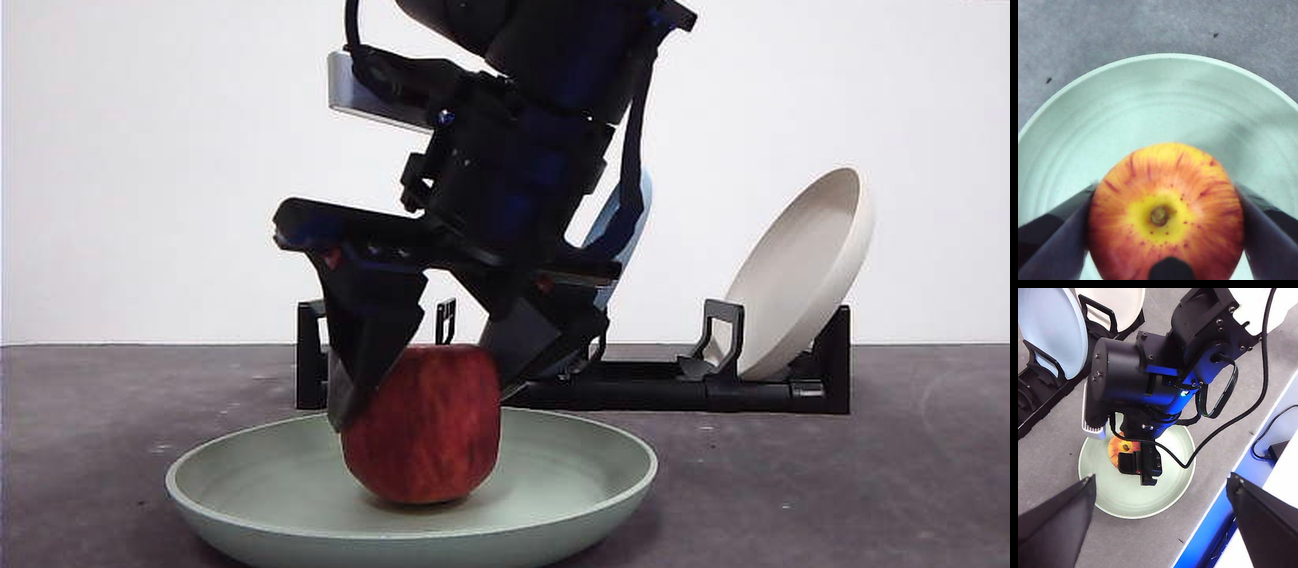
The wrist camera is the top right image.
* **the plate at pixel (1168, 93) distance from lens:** 18 cm.
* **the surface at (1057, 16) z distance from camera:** 20 cm.
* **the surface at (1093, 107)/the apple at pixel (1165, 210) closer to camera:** The apple at pixel (1165, 210).
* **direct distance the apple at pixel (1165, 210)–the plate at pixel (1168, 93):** 10 cm.
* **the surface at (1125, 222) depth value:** 10 cm.
